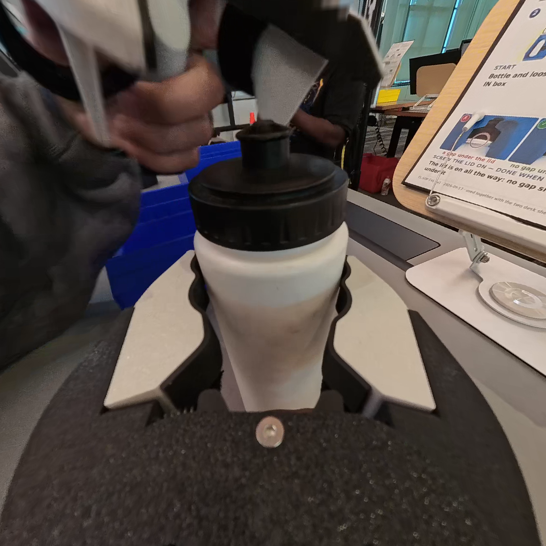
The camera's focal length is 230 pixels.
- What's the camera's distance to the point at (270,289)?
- 88 mm
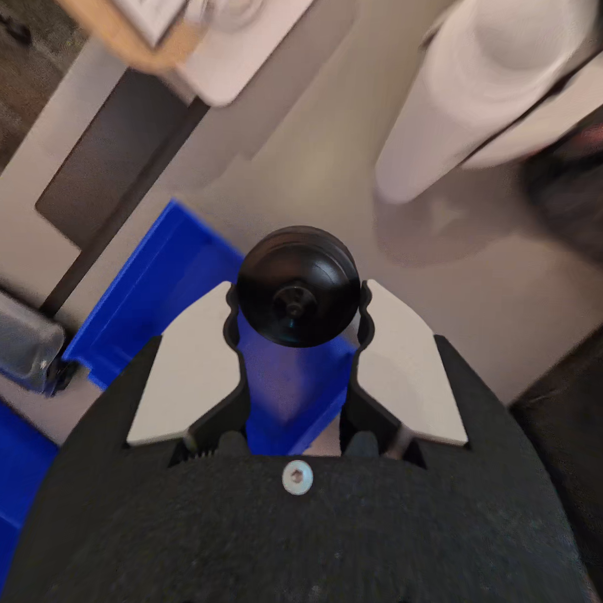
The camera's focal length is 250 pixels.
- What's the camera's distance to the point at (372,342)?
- 86 mm
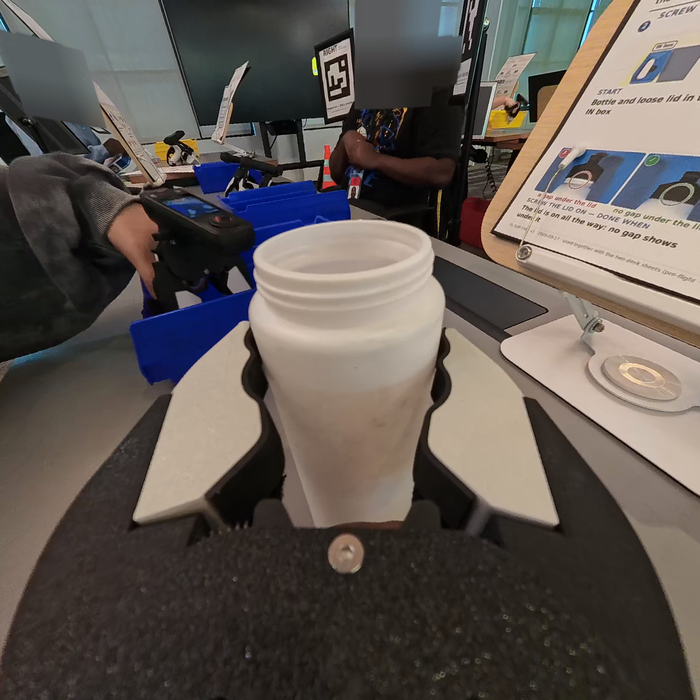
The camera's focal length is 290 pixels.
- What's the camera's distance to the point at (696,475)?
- 224 mm
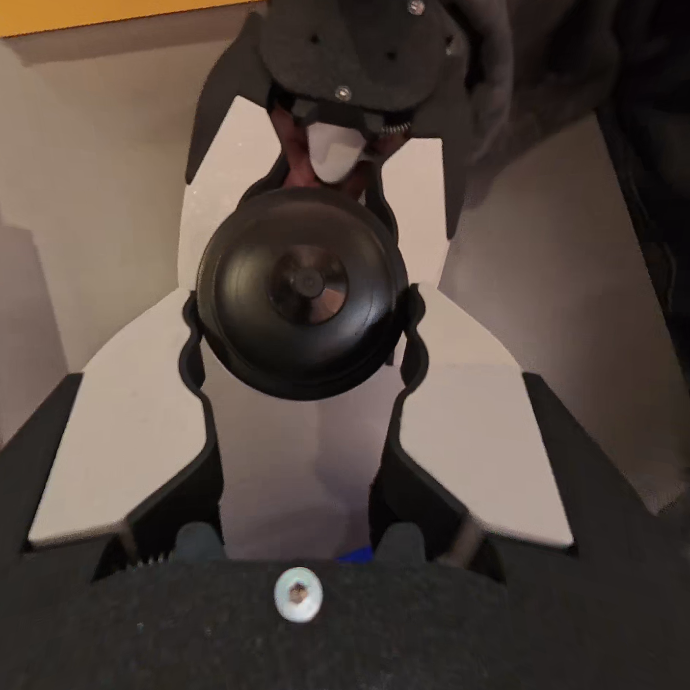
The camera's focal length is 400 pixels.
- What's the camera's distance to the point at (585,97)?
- 365 mm
